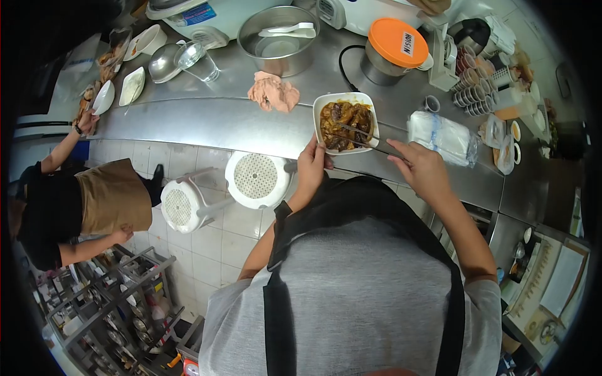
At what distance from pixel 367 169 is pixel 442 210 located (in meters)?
0.241

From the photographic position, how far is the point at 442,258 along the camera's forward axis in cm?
17.9

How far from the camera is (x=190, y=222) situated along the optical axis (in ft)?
3.059

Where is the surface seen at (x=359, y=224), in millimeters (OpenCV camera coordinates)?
(78, 38, 253)

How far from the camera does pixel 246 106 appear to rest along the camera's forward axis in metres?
0.462

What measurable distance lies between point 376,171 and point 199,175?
4.207 feet

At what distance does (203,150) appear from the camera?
1.270 meters

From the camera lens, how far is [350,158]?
0.475m

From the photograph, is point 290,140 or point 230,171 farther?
point 230,171

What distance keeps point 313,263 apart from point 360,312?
0.073 metres

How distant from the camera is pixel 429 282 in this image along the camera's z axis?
159 mm

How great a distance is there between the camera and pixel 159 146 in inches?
49.05

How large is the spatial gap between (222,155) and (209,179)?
0.202 m

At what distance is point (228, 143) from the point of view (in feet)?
1.617

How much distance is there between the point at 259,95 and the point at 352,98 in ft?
0.766

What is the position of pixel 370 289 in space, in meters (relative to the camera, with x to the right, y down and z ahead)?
(0.069, 0.094, 0.171)

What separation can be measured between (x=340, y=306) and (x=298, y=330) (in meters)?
0.047

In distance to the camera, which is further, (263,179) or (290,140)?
(263,179)

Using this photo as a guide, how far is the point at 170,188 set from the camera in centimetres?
90.5

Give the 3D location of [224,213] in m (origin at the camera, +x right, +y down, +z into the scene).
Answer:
(-0.606, 0.128, 1.419)
